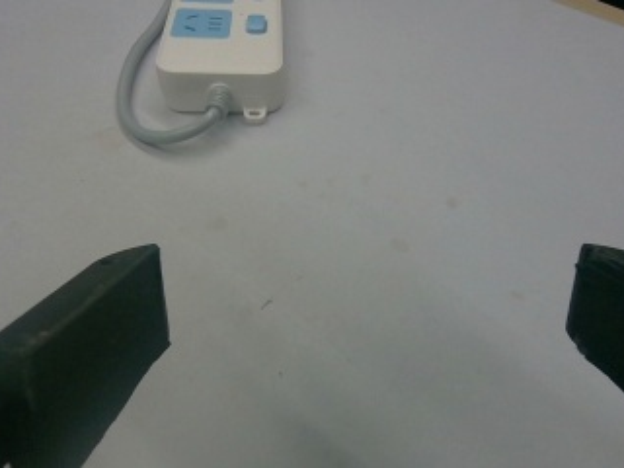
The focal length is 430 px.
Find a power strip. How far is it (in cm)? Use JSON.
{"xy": [221, 43], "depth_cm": 24.4}
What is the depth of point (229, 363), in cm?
16.8
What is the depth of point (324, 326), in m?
0.18
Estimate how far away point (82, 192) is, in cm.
21.1
